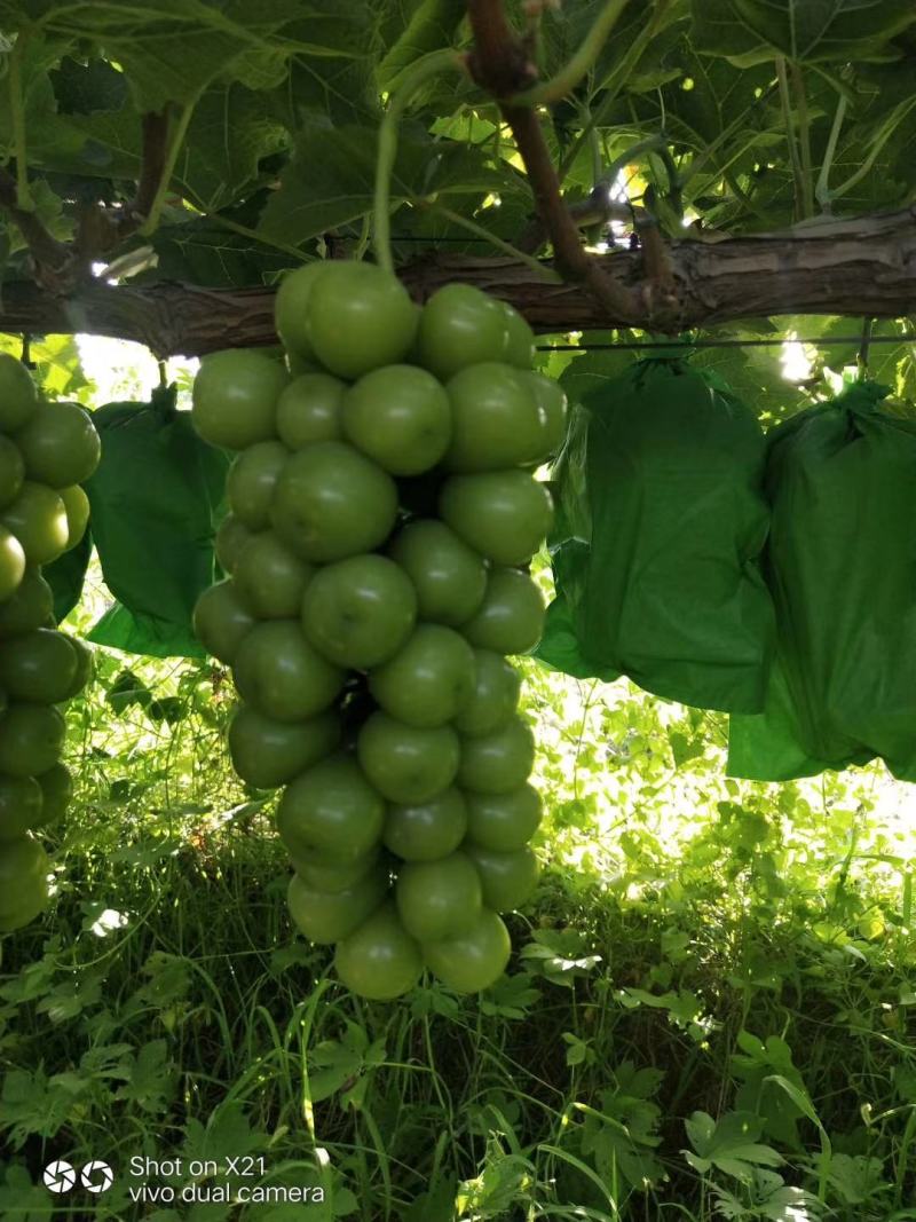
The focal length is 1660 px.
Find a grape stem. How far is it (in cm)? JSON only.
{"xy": [392, 143], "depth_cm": 53.0}
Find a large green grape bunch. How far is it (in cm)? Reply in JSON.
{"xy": [384, 609], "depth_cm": 48.0}
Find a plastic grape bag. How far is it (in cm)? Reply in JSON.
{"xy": [663, 541], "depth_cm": 80.8}
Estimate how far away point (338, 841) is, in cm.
49.3
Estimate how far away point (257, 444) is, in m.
0.519
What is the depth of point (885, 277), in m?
0.703
